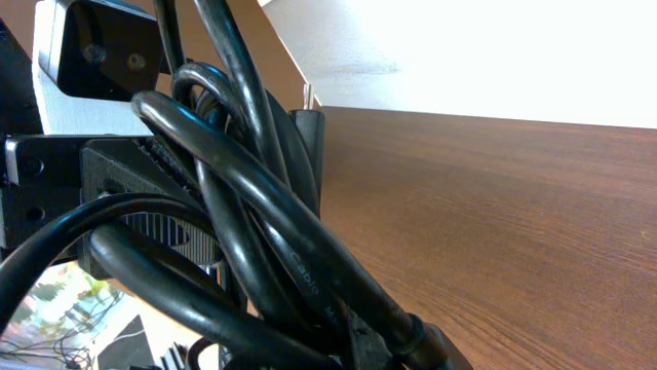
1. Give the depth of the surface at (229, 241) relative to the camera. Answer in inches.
3.0 in
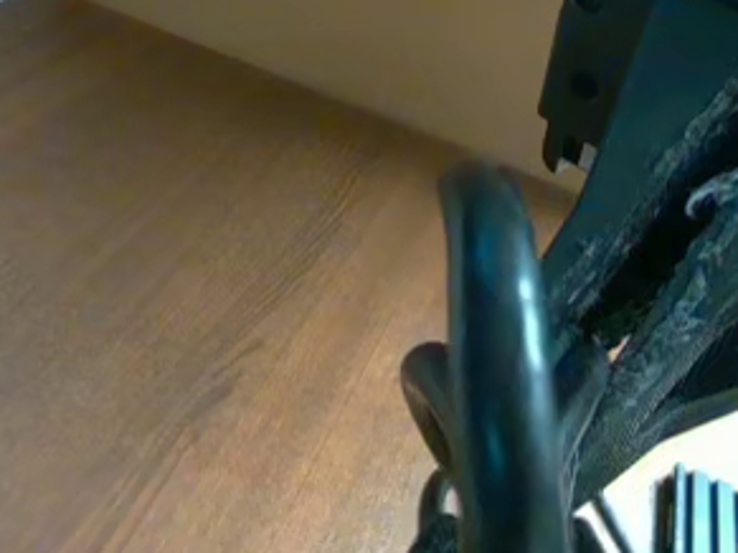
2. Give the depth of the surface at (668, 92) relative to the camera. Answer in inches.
4.8 in
